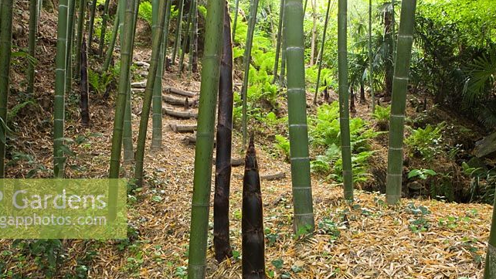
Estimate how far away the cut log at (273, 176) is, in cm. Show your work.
Edge pixels: (260, 179), (286, 174)
Real size ≈ 36.4 cm
Size in the image = sqrt((286 - 260)^2 + (179 - 174)^2) = 26 px
Focal length ≈ 370 px
Distance = focal length * real size / size in the image = 370 * 36.4 / 26 = 518.0 cm
